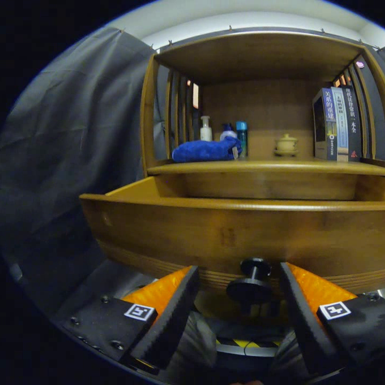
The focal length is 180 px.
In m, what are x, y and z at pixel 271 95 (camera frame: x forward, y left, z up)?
(0.570, -0.293, 0.475)

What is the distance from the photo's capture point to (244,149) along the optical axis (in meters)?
0.643

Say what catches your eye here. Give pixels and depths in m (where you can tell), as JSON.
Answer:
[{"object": "drawer", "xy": [269, 234]}, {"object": "small lidded pot", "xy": [285, 143], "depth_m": 0.542}, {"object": "blue cloth", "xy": [205, 150], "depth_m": 0.501}, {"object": "cabinet", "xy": [269, 58]}, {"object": "countertop", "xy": [269, 167], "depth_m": 0.318}]

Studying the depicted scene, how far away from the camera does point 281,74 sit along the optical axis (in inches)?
18.84

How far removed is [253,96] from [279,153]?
31.5cm

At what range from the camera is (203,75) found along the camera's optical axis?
0.559 meters

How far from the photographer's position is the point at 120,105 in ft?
3.101

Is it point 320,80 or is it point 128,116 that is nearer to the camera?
point 320,80

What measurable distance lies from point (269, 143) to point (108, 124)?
916 millimetres

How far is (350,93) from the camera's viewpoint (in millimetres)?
283

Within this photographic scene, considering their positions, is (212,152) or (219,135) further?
(219,135)

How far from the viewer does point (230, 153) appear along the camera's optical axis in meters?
0.501

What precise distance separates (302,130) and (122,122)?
3.341ft

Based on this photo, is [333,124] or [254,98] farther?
[254,98]

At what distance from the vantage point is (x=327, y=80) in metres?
0.412

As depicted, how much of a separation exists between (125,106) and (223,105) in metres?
0.701

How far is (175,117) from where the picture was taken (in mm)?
605

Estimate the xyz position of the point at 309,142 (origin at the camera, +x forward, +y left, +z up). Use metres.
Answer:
(0.559, -0.448, 0.244)
